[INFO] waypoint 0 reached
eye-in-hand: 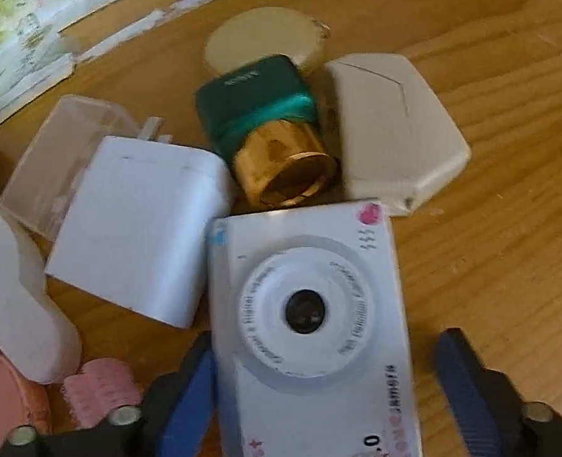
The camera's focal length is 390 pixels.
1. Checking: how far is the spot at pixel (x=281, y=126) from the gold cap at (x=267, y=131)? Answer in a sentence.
A string stretched from the spot at pixel (x=281, y=126) to the gold cap at (x=267, y=131) would measure 0.5 cm.
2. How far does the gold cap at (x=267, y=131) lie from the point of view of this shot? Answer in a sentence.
The gold cap at (x=267, y=131) lies at roughly 11.8 cm from the camera.
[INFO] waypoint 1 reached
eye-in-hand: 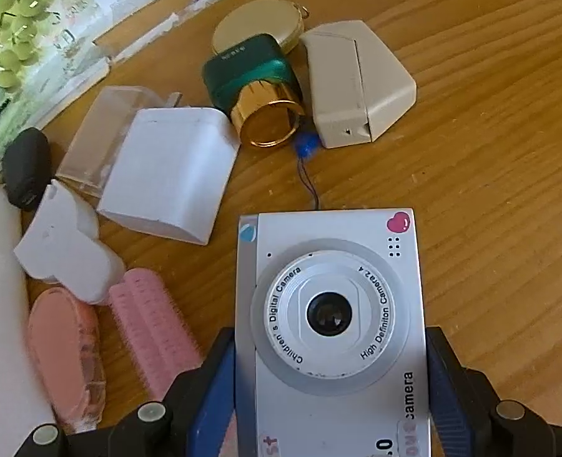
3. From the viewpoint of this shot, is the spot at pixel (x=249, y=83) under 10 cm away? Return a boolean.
false
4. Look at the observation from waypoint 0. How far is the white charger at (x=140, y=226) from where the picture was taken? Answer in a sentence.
The distance from the camera to the white charger at (x=140, y=226) comes out to 11.5 cm.
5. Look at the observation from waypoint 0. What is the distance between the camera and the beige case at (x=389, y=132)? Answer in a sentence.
Along the camera's viewing axis, the beige case at (x=389, y=132) is 12.0 cm out.
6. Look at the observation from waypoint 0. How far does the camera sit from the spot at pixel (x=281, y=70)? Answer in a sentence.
Along the camera's viewing axis, the spot at pixel (x=281, y=70) is 12.0 cm out.
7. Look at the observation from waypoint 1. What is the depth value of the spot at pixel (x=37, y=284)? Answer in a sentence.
The scene depth at the spot at pixel (x=37, y=284) is 20.6 cm.
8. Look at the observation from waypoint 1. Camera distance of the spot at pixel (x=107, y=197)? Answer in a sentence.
The spot at pixel (x=107, y=197) is at a depth of 16.7 cm.
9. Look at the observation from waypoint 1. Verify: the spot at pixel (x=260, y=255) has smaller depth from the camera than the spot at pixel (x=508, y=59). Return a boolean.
true
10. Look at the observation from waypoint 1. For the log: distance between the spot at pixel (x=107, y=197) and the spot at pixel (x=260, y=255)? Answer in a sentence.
Measured in 3D, the distance from the spot at pixel (x=107, y=197) to the spot at pixel (x=260, y=255) is 9.5 cm.
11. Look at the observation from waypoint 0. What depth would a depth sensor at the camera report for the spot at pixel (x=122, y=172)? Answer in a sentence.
The spot at pixel (x=122, y=172) sits 12.4 cm from the camera.
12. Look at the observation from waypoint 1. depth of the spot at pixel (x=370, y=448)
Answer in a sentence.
The distance from the camera to the spot at pixel (x=370, y=448) comes out to 9.1 cm.
